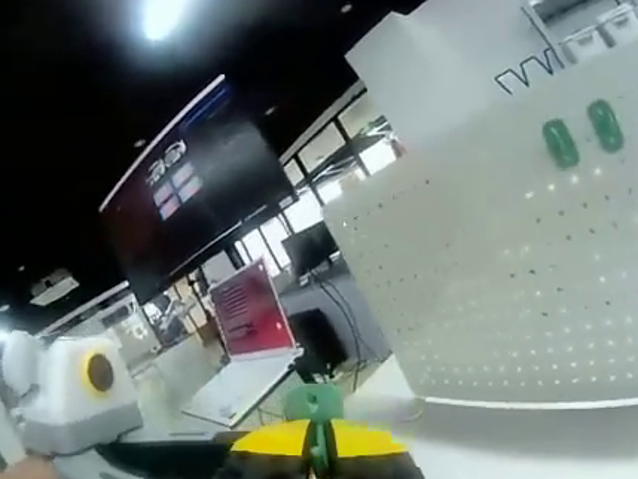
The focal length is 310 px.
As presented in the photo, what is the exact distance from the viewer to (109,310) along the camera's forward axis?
516.6 centimetres

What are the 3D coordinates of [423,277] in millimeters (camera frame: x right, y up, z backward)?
(134, -47, -389)

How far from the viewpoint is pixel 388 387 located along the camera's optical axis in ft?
1.902

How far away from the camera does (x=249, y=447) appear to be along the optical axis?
0.242 feet

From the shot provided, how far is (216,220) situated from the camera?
695mm

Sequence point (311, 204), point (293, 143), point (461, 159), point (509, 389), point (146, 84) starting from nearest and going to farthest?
point (461, 159)
point (509, 389)
point (146, 84)
point (293, 143)
point (311, 204)

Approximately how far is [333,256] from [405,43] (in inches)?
87.33

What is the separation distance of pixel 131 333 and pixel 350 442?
6345 millimetres

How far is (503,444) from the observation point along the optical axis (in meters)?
0.288

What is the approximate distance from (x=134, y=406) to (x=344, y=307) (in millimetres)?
2570

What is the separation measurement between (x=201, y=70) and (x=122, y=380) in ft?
9.105

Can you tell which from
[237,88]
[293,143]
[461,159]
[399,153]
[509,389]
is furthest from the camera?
[293,143]

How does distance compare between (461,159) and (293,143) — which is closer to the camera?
(461,159)

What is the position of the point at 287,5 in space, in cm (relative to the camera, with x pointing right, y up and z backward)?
(-23.1, 184.6, -195.0)

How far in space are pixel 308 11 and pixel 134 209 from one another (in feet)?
7.477

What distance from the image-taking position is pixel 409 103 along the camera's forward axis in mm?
2633

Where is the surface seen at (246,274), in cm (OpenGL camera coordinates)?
(-18.9, -8.9, -80.1)

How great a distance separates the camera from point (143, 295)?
0.819m

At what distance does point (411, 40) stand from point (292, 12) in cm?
108.0

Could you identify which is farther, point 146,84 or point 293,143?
point 293,143

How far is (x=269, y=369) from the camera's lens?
71.1 centimetres

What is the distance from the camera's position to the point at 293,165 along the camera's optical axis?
17.028 ft
